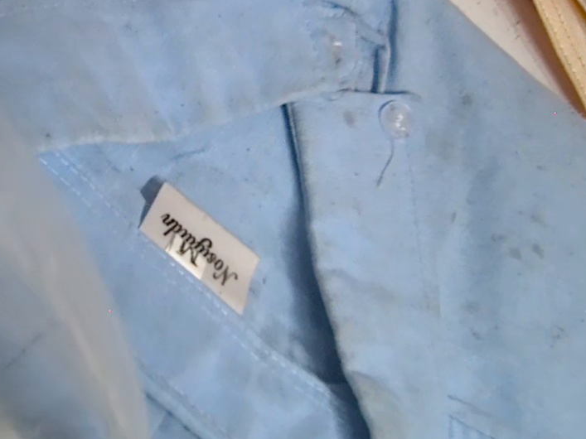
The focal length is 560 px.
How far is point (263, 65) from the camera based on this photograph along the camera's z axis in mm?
161

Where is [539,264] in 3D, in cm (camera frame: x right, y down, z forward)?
(6.8, 1.2, 19.9)

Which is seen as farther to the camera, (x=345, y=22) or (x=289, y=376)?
(x=345, y=22)

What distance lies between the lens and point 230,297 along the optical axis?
14.8cm

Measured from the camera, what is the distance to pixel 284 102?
6.45 inches

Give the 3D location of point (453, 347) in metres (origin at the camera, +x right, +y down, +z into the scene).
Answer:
(0.041, 0.033, 0.180)

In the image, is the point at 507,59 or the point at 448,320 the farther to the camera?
the point at 507,59

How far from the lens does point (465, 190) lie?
0.197 m

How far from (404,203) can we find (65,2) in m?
0.111

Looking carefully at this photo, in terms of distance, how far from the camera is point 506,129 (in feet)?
0.683

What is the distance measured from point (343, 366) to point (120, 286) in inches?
2.37

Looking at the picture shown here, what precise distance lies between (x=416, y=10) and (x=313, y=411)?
0.124 meters

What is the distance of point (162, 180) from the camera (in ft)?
0.473

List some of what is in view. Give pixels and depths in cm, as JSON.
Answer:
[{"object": "sheeny white label", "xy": [196, 246], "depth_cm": 14.6}, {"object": "folded light blue shirt", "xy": [443, 253], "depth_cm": 18.7}]

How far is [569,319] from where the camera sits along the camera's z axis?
20.1 centimetres

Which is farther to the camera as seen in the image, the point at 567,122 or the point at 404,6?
the point at 567,122

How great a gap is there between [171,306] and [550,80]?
0.206 meters

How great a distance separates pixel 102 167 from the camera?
0.134m
